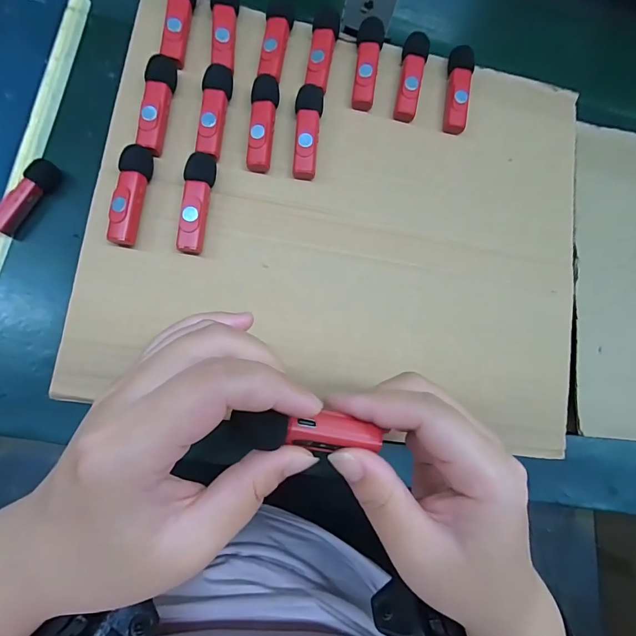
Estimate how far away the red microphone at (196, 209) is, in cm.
25.8
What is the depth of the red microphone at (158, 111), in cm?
26.2
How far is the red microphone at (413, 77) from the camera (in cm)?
29.6
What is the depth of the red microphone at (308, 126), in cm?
27.7
